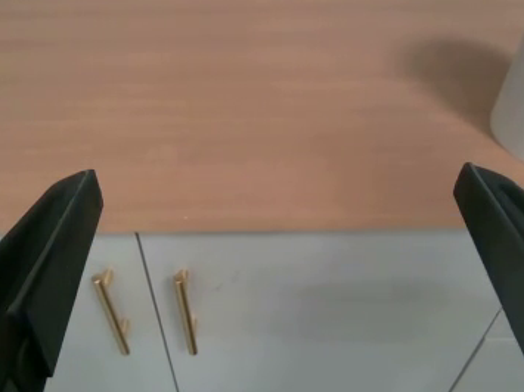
Find the depth of the cabinet doors near (307, 332). No need to be exact. Reply in plain English. That's 23 in.
Estimate the real-world distance between the cabinet doors near (307, 332) and the spot at pixel (342, 107). No need to be exact. Reply in plain English. About 11 in apart.
How far from the spot at pixel (202, 150) is the spot at pixel (204, 22)? No need to be exact. Reply in plain English. Around 12 in.
Where along the depth axis is the spot at pixel (10, 142), counting from the camera? No need to be exact. Reply in plain English. Somewhere near 19 in.
How far away does the spot at pixel (204, 22) sit from the point where this was shot? No need to be exact. Reply in plain English. It's 28 in away.
